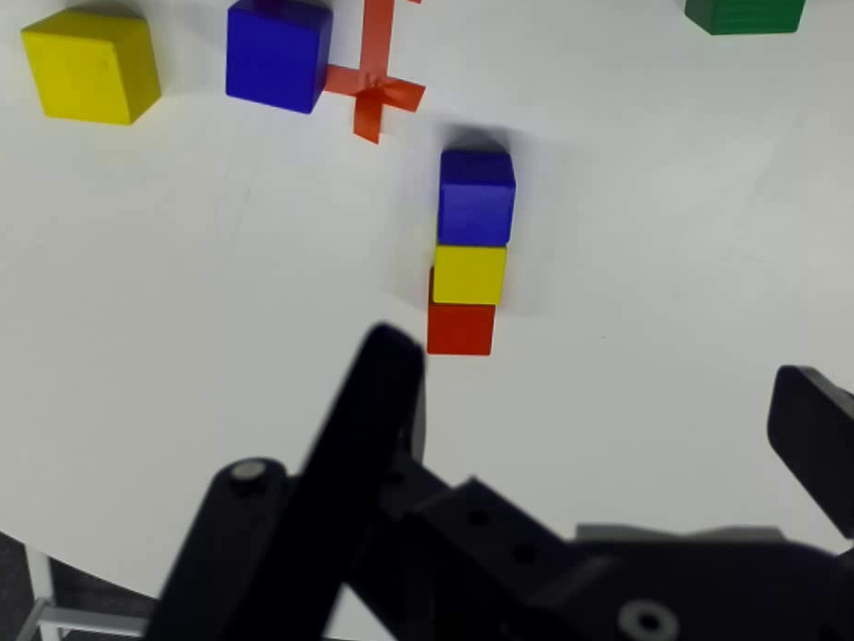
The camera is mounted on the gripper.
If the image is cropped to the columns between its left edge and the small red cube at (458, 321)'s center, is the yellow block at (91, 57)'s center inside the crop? yes
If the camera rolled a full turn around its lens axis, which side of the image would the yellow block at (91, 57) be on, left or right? left
